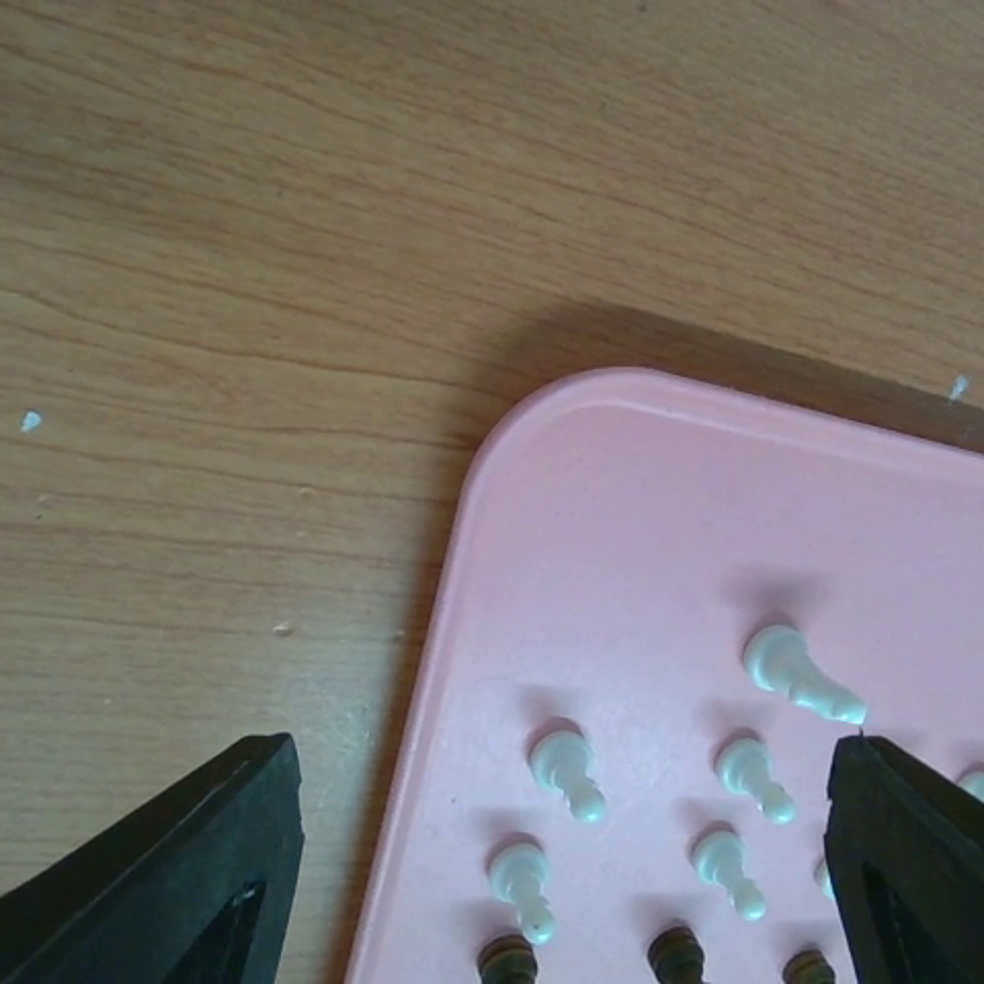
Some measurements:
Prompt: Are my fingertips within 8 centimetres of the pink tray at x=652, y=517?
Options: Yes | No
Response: No

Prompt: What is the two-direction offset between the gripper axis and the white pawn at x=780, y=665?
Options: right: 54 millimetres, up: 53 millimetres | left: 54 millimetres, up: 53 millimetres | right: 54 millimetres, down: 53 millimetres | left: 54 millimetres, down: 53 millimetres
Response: right: 54 millimetres, down: 53 millimetres

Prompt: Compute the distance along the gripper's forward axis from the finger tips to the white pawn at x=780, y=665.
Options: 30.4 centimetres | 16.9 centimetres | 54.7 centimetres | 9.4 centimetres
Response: 9.4 centimetres

